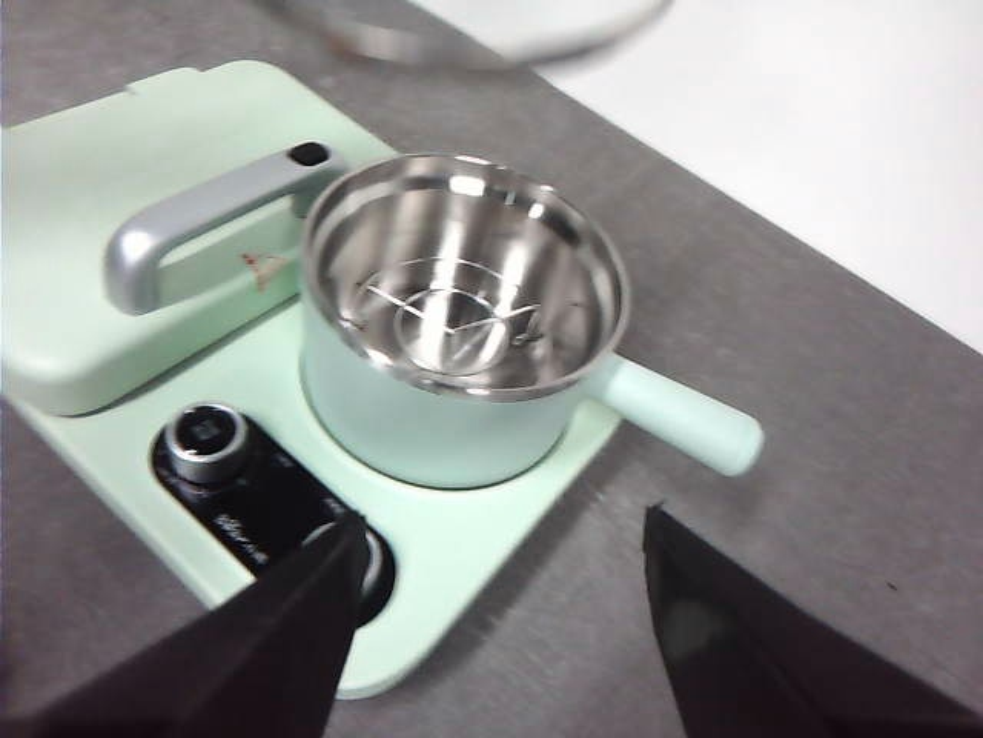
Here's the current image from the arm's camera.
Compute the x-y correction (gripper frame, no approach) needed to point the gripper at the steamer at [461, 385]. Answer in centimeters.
left: 1.8 centimeters, down: 3.7 centimeters
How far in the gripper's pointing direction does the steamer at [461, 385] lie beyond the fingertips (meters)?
about 0.157 meters
